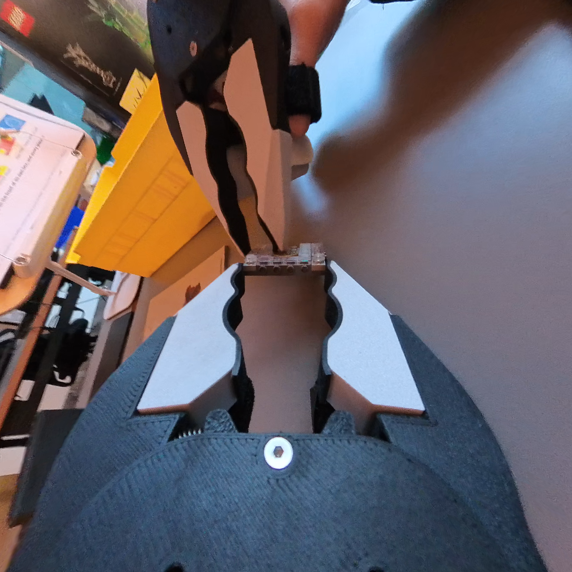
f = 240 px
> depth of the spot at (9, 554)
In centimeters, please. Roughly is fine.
291 centimeters
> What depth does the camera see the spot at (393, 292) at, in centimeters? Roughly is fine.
13 centimeters
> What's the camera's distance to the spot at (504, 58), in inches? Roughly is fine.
5 inches
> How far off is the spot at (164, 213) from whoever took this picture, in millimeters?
282 millimeters
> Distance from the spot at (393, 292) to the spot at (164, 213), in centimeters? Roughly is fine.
27 centimeters
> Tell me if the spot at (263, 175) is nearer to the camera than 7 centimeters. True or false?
False
